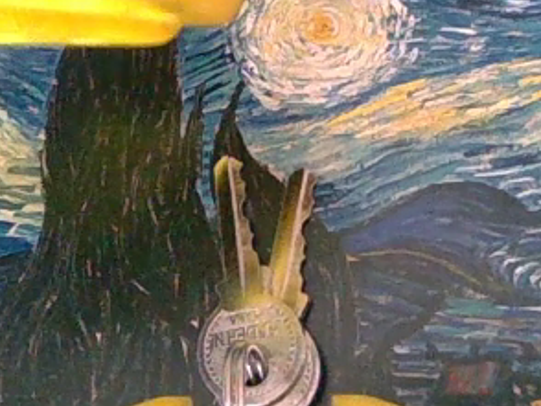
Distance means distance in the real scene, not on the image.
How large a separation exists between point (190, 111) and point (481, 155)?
5.0 cm

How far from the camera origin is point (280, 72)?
0.413 ft

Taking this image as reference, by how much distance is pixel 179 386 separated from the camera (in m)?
0.111

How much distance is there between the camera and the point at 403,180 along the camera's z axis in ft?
0.376

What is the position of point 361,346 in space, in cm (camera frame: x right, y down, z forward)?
(1.3, 2.1, 10.8)

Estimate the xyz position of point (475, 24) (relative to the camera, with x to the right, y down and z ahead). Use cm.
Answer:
(3.4, -3.0, 12.0)

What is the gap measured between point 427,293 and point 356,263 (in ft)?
0.038

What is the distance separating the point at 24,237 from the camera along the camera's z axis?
126mm

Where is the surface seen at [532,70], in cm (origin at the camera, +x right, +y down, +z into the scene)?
(4.2, -2.1, 11.5)

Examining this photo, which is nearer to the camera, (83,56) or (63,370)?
(63,370)

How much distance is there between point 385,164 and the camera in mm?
116

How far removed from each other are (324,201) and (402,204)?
0.040 feet

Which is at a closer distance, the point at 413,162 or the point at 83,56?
the point at 413,162

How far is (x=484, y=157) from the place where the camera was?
0.113 m

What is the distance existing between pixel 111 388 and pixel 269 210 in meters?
0.037

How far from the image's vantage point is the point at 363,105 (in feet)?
0.394

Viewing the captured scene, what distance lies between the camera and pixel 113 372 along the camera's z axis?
11.4cm

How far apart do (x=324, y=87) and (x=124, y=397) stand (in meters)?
0.060

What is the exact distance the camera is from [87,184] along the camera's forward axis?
127mm

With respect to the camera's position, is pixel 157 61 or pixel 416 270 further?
pixel 157 61

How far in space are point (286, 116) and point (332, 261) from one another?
0.027m
